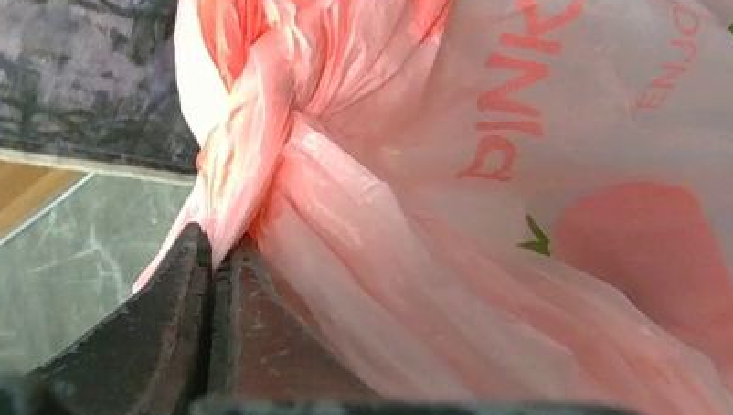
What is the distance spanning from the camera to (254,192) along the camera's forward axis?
0.131 metres

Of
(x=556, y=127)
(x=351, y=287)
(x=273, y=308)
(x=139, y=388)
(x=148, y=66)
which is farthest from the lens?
(x=148, y=66)

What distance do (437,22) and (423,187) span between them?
0.033 m

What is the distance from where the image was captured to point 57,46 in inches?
12.50

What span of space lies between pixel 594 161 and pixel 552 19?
0.033m

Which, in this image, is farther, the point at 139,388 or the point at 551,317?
the point at 551,317

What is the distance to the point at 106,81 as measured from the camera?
33.7 centimetres

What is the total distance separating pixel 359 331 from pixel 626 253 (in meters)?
0.088

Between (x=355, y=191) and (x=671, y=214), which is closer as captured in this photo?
(x=355, y=191)

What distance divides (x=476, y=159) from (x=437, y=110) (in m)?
0.014

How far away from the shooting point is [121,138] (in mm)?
360

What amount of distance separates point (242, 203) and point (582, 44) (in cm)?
8.9

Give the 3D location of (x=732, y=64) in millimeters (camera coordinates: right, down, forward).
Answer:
(85, -34, 196)

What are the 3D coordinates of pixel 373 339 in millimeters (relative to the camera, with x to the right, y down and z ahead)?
(1, 20, 126)

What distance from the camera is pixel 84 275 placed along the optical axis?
600mm

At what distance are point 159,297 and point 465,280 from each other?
2.30 inches

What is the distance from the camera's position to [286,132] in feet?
0.446

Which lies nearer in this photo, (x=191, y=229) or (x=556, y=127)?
(x=191, y=229)

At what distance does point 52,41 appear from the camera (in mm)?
315

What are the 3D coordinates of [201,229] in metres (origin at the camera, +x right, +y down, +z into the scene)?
(-0.028, 0.004, 0.132)

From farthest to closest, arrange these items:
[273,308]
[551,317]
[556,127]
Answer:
[556,127] > [551,317] > [273,308]

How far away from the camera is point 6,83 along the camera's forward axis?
1.019 ft

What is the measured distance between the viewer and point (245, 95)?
13.6 cm
